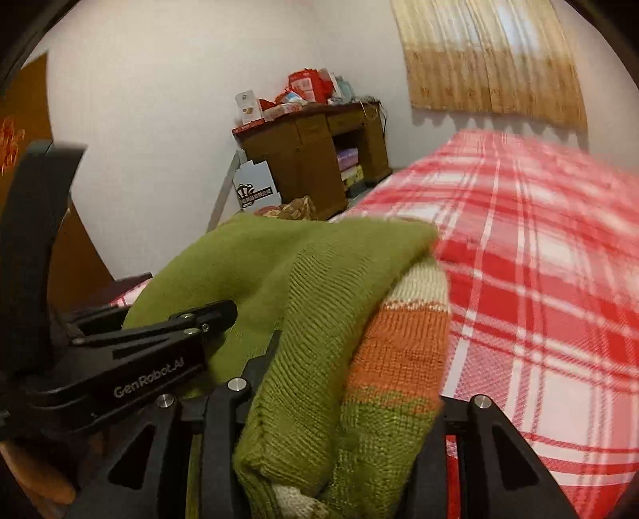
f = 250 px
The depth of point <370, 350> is 0.08 meters.
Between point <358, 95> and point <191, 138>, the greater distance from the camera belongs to point <358, 95>.
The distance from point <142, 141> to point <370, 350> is 1.58 meters.
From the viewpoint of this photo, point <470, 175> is 0.32 meters away.
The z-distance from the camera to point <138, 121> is 0.90 meters.
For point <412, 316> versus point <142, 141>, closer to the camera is point <412, 316>.
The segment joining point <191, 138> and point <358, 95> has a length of 1.54 meters.
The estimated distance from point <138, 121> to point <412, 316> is 1.62 meters.
